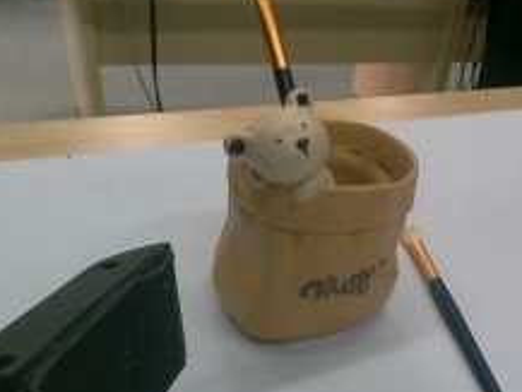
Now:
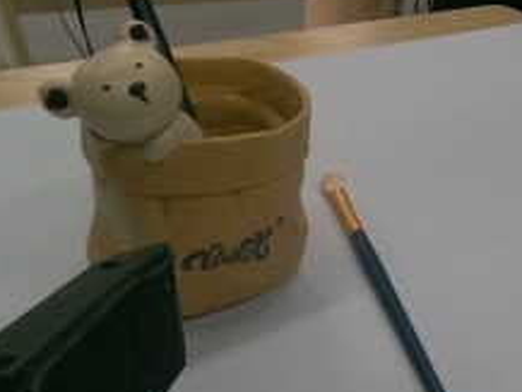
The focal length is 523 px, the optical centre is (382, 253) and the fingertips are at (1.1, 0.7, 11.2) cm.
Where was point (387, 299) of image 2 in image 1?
[463, 340]
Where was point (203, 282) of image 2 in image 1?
[312, 309]
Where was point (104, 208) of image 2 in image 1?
[243, 238]
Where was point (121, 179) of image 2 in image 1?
[267, 214]
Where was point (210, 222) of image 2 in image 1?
[329, 257]
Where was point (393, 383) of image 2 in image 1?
out of view
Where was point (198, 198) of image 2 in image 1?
[324, 236]
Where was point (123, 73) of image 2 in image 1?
[292, 130]
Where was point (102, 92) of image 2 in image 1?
[275, 144]
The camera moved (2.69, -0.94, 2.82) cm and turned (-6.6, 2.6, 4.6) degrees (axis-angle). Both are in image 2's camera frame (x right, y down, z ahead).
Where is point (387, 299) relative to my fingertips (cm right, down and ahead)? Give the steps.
In image 1: (463, 340)
Lens distortion: small
With the camera's turn undone = (463, 340) rotated by (6.6, -2.6, -4.6) degrees = (442, 273)
Parallax in x = 442 - 387 = 55 px
Pixels from centre = 442 - 382 = 60 px
Depth = (focal length · move right - pixels from centre · move ahead) / parallax = (523 · 2.69 - 60 · 2.82) / 55 = (1406.87 - 169.2) / 55 = 1237.67 / 55 = 22.5 cm
Right of the camera = (x - centre x) · depth / focal length = (387 - 382) · 22.5 / 523 = 0.2 cm
Down from the camera = (y - centre y) · depth / focal length = (299 - 253) · 22.5 / 523 = 2.0 cm
Offset = (right, down, depth) - fingertips = (0.2, 2.0, 22.5) - (1.1, 0.7, 11.2) = (-0.9, 1.3, 11.3) cm
Between the fingers? no
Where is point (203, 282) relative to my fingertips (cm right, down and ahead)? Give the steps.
In image 1: (312, 309)
Lens distortion: small
With the camera's turn undone = (312, 309) rotated by (6.6, -2.6, -4.6) degrees = (291, 255)
Parallax in x = 291 - 203 = 88 px
Pixels from centre = 291 - 382 = -91 px
Depth = (focal length · move right - pixels from centre · move ahead) / parallax = (523 · 2.69 - (-91) · 2.82) / 88 = (1406.87 - (-256.62)) / 88 = 1663.49 / 88 = 18.9 cm
Right of the camera = (x - centre x) · depth / focal length = (203 - 382) · 18.9 / 523 = -6.5 cm
Down from the camera = (y - centre y) · depth / focal length = (282 - 253) · 18.9 / 523 = 1.0 cm
Offset = (right, down, depth) - fingertips = (-6.5, 1.0, 18.9) - (1.1, 0.7, 11.2) = (-7.6, 0.3, 7.7) cm
Between the fingers? no
